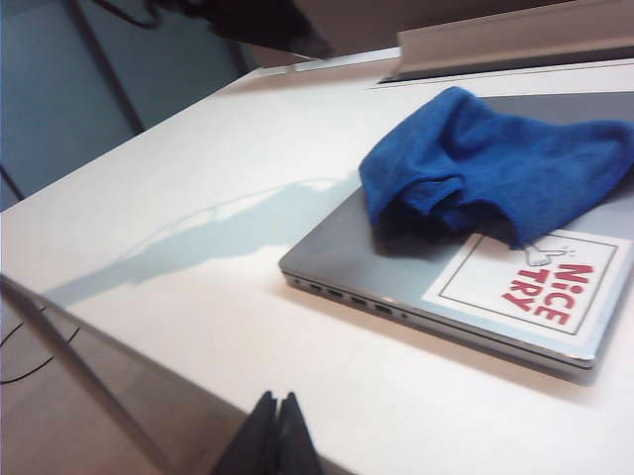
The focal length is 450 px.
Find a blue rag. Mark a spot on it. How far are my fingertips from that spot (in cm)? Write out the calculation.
Where the fingertips would meet: pixel (280, 411), depth ≈ 9.6 cm
Blue rag: pixel (432, 160), depth ≈ 34.5 cm
Forward = object depth - fingertip depth = 34.5 - 9.6 = 24.9 cm
Right of the fingertips ≈ 9.3 cm
Down from the fingertips ≈ -9.5 cm
Total distance = √(forward² + right² + down²) = √(24.9² + 9.3² + (-9.5)²) = 28.2 cm
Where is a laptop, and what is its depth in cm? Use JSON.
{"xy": [536, 304], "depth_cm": 24.9}
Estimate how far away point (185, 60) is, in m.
2.939
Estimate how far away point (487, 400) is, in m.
0.232
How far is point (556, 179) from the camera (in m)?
0.295
